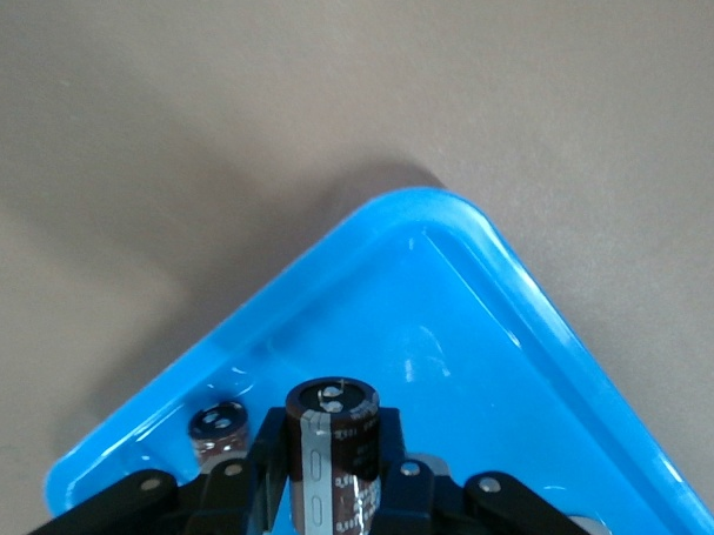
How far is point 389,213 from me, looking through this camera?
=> 17.0 centimetres.
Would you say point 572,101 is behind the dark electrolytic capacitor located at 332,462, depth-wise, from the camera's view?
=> Yes.
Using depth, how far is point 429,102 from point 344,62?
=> 3.8 centimetres.
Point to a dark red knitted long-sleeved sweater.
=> Dark red knitted long-sleeved sweater not visible.
